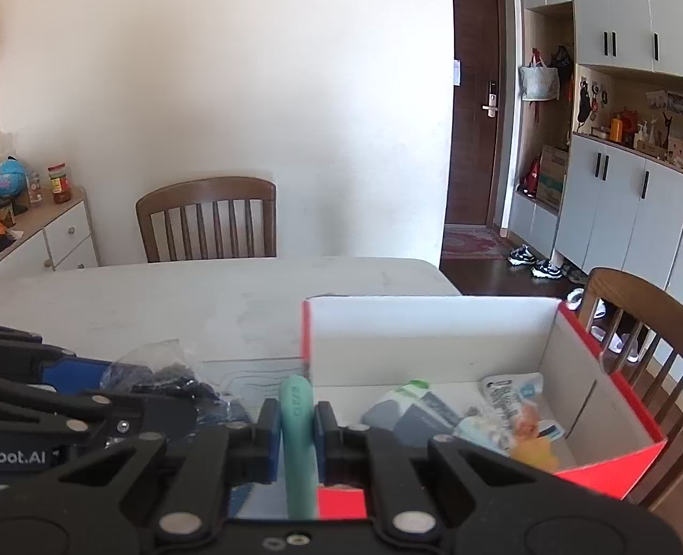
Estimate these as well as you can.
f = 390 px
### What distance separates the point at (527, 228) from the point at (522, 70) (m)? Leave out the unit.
1.209

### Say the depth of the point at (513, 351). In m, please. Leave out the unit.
0.410

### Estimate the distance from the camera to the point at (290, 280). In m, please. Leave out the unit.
0.642

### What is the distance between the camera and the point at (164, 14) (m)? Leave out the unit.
0.966

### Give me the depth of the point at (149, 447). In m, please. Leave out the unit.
0.076

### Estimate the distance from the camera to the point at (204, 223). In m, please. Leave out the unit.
1.266

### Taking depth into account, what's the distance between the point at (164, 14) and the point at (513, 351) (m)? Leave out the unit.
1.306

